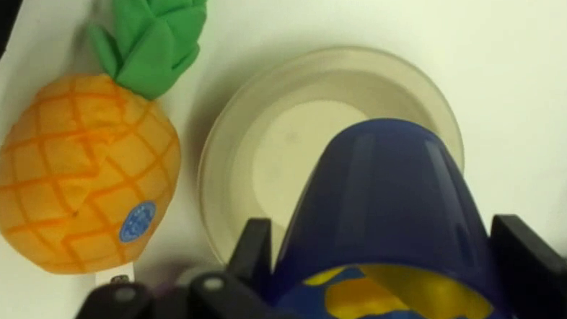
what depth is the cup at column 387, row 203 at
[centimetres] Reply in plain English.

Depth: 15.1 cm.

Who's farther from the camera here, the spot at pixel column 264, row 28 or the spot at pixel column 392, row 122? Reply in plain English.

I think the spot at pixel column 264, row 28.

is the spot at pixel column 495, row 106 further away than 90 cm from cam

no

